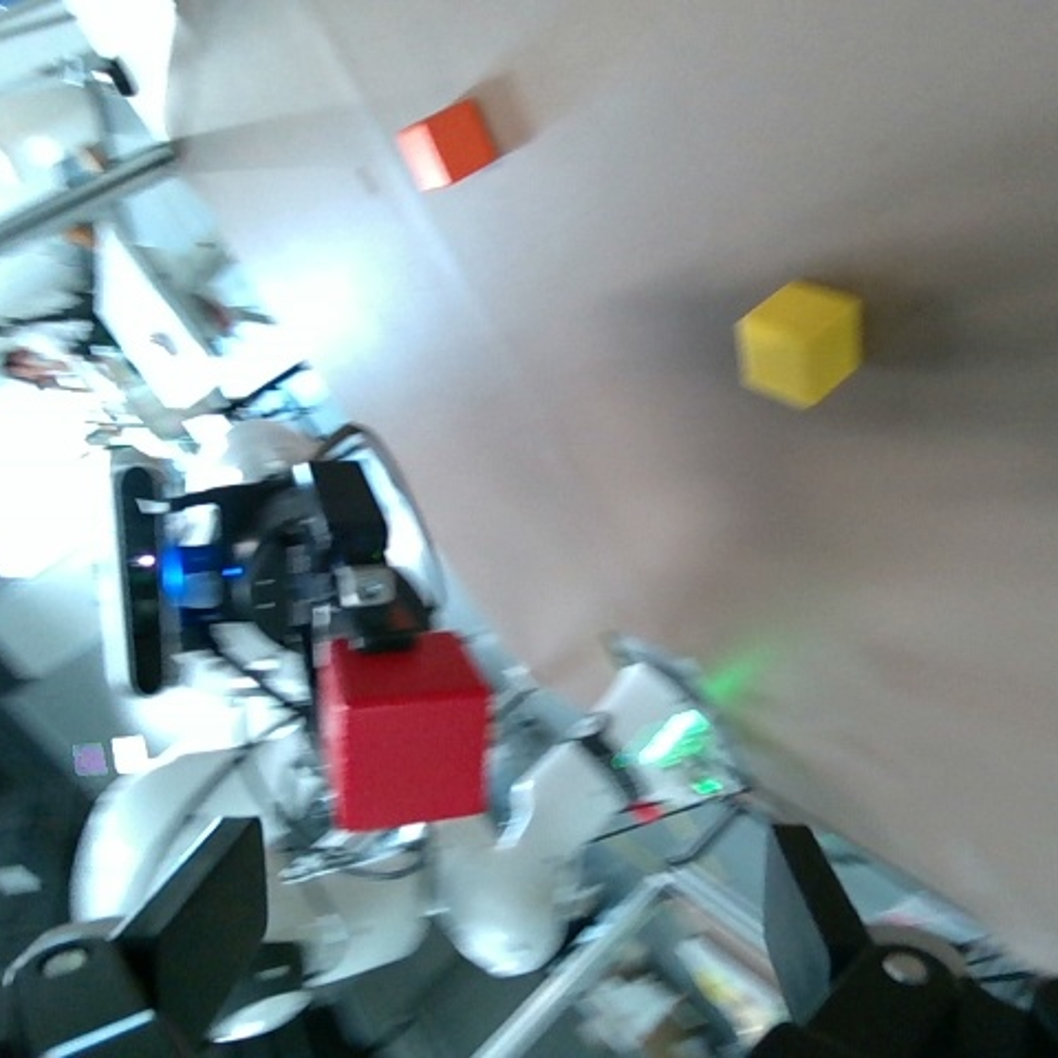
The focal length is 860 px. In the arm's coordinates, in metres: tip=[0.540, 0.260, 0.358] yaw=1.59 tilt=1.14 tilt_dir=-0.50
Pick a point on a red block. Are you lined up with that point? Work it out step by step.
Red block: at (404, 730)
Where the gripper would land if lowered straight down: right of the image
Gap right in the image ≈ -0.082 m
Gap up in the image ≈ -0.125 m
Image right, in the arm's axes = (cos(yaw), sin(yaw)) = (cos(1.59), sin(1.59)) = (-0.019, 1.000)
Image up, in the arm's axes = (-sin(yaw), cos(yaw)) = (-1.000, -0.019)
Move = gap right × image right + gap up × image up = -0.082 × (-0.019, 1.000) + (-0.125) × (-1.000, -0.019) = (0.127, -0.080) m
Target = tip + move = (0.540, 0.260) + (0.127, -0.080) = (0.667, 0.180) m
Distance to move = √(0.127² + (-0.080)²) = 0.150 m
Lined up (within 0.02 m)? 0.150 ≥ 0.02, so no
